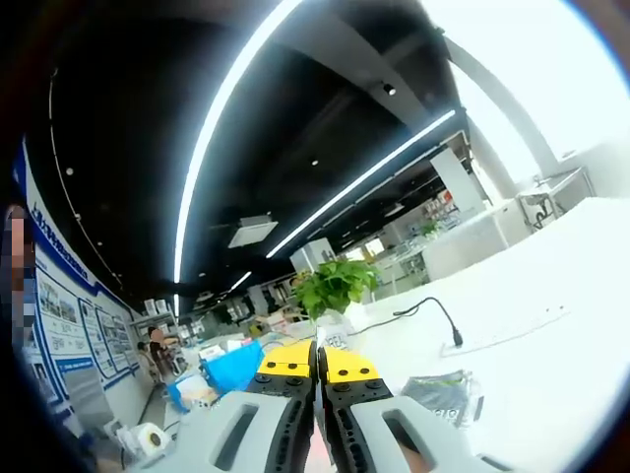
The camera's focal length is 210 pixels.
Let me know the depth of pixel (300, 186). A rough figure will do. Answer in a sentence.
Pixel (300, 186) lies at roughly 359 cm from the camera.
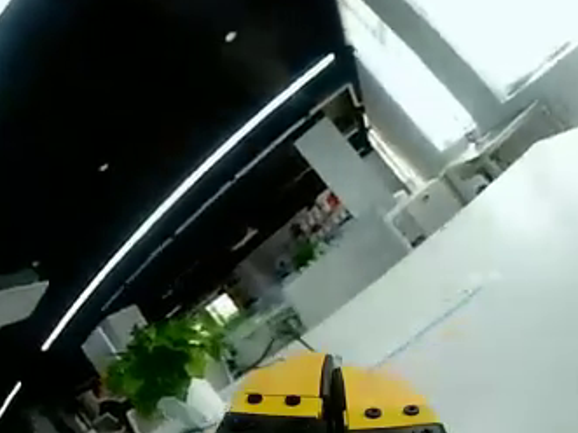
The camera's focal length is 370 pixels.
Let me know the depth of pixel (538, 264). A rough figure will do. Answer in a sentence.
Pixel (538, 264) lies at roughly 35 cm from the camera.
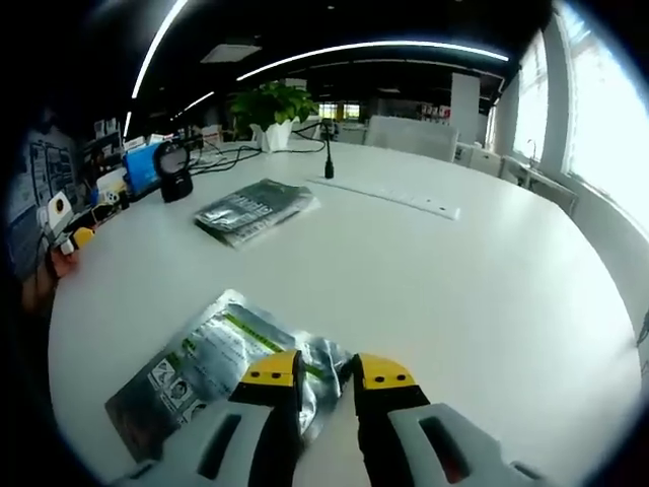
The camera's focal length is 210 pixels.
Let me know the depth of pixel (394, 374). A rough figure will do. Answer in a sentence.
Pixel (394, 374) lies at roughly 8 cm from the camera.
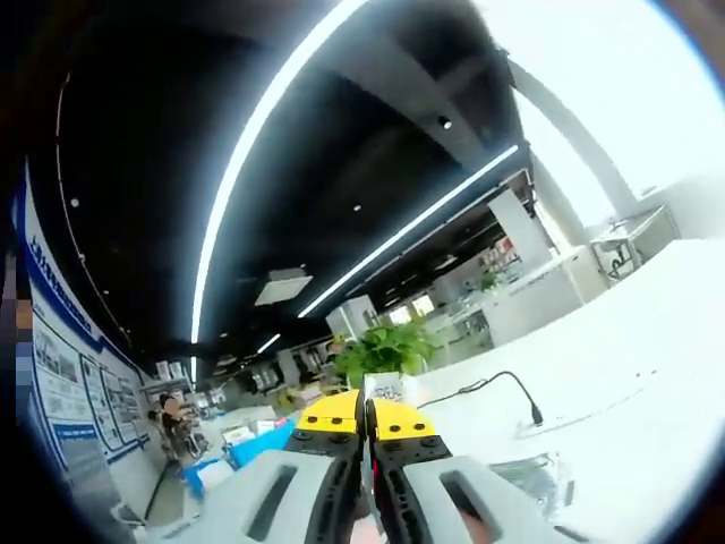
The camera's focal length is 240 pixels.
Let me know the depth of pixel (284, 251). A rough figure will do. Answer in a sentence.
Pixel (284, 251) lies at roughly 336 cm from the camera.
